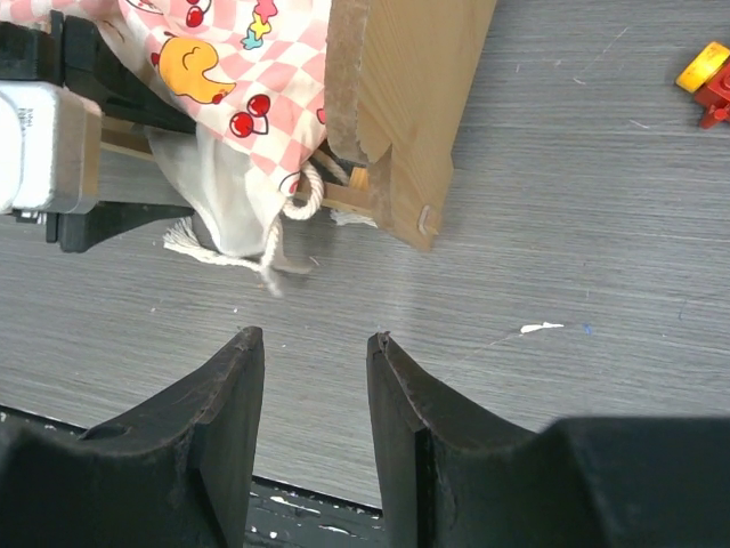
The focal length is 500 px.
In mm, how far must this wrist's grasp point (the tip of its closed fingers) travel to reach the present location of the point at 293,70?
153

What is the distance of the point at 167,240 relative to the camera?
0.400 meters

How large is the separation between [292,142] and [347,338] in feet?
0.565

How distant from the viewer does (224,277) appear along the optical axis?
0.395m

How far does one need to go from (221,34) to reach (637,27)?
26.9 centimetres

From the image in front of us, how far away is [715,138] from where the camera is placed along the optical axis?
32.8 cm

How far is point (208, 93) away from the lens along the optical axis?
238 millimetres

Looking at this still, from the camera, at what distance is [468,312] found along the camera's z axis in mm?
356

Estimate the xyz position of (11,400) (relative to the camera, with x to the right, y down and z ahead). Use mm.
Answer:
(-335, 120, 436)

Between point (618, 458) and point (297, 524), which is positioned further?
point (297, 524)

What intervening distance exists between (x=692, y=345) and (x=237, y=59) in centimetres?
32.3

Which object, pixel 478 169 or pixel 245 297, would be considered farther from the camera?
pixel 245 297

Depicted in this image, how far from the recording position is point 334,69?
0.125m

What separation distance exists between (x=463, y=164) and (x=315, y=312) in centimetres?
15.3

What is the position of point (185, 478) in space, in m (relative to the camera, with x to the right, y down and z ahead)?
(-0.023, 0.027, 0.062)

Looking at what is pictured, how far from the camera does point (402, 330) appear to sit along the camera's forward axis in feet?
1.198

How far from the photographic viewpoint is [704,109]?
329 millimetres

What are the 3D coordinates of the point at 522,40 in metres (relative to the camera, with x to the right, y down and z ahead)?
(0.109, -0.162, 0.352)

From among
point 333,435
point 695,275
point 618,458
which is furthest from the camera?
point 333,435

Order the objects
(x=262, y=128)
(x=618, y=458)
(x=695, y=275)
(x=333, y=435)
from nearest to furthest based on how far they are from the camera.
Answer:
(x=618, y=458) < (x=262, y=128) < (x=695, y=275) < (x=333, y=435)

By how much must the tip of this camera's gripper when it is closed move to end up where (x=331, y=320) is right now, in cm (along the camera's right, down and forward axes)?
(-1.1, 1.5, 22.8)

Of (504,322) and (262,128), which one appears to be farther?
(504,322)

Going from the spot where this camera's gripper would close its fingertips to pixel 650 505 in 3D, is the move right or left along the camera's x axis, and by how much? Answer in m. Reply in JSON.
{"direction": "right", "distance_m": 0.034}

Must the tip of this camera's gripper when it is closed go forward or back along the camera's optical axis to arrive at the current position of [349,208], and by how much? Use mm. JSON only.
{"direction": "forward", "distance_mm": 132}

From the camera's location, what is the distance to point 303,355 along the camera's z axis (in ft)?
1.246

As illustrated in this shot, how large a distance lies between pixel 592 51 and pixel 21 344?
530mm

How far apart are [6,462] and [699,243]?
380 mm
